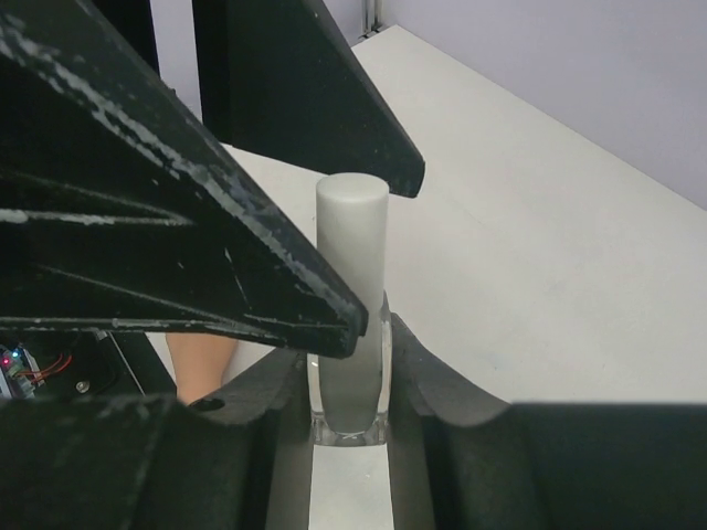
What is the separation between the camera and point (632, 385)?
489mm

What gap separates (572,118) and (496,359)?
1.453 feet

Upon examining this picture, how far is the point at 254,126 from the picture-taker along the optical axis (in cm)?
14.3

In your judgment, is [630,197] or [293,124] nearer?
[293,124]

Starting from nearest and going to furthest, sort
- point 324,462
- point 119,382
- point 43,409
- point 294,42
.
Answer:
point 43,409
point 294,42
point 324,462
point 119,382

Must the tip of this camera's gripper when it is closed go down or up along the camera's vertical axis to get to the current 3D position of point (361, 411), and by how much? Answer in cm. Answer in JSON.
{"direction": "down", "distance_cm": 1.8}

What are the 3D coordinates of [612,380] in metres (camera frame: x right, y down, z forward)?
(0.298, 0.127, 0.493)

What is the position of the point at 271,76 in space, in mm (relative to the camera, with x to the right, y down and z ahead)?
(-26, -59, 131)

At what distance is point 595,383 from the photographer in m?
0.49

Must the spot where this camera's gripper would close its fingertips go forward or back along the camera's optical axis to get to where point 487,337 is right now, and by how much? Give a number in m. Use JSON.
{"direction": "forward", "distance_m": 0.376}

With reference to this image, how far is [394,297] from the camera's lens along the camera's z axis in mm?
558

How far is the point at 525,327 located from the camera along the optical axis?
531 millimetres

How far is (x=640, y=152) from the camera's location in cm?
64.5

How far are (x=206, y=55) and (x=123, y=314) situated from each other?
89mm

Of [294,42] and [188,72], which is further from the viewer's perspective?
[188,72]

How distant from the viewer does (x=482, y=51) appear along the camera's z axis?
764mm

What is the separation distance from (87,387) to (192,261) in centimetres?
52.6

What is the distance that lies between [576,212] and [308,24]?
60.1 centimetres

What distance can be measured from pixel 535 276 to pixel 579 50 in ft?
1.15

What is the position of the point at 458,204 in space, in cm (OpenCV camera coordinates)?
(15.4, -9.7, 63.5)

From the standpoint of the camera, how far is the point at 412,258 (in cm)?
58.9

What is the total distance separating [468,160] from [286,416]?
2.183 ft

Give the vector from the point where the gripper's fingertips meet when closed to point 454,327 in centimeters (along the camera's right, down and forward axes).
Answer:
(12.5, 5.3, 38.5)

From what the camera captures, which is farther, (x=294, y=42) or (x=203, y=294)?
(x=294, y=42)

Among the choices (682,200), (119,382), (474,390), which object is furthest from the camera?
(682,200)

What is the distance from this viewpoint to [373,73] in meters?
0.81

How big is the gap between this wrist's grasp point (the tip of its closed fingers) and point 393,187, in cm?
4.8
